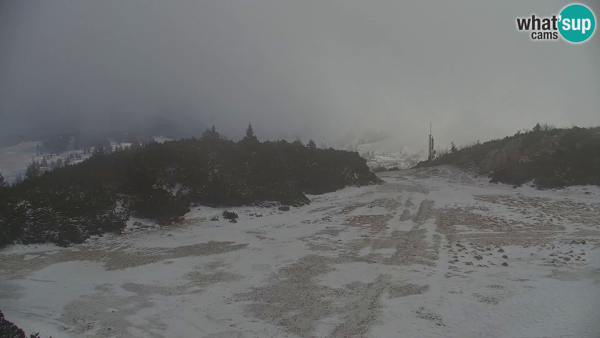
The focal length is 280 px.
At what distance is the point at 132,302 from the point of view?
627 cm

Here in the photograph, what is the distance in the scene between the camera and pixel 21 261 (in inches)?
346

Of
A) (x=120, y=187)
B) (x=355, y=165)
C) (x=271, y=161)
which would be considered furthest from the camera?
(x=355, y=165)

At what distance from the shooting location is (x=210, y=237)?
11.5 metres

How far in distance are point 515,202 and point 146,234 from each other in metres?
18.9

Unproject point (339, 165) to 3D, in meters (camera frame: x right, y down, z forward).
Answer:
(3.17, -0.31, 22.55)

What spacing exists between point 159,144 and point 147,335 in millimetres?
13648

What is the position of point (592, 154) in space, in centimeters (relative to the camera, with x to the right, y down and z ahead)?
(1973, -96, 1898)

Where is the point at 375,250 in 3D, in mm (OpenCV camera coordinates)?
(2615, 2821, 9750)

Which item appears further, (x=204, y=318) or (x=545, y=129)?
(x=545, y=129)

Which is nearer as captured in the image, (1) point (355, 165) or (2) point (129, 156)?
(2) point (129, 156)

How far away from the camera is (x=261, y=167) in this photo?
18.9 m

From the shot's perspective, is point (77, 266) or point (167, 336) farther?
point (77, 266)

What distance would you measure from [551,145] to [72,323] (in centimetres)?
2919

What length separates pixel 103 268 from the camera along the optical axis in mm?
8391

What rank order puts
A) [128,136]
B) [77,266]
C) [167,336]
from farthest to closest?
[128,136] > [77,266] > [167,336]

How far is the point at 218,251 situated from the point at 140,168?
22.7 ft

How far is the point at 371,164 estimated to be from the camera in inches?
2712

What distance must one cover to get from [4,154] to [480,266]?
3067cm

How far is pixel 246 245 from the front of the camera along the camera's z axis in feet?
34.6

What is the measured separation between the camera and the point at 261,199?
16828mm

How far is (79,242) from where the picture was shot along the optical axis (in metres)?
10.5

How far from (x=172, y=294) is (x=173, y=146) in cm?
1181
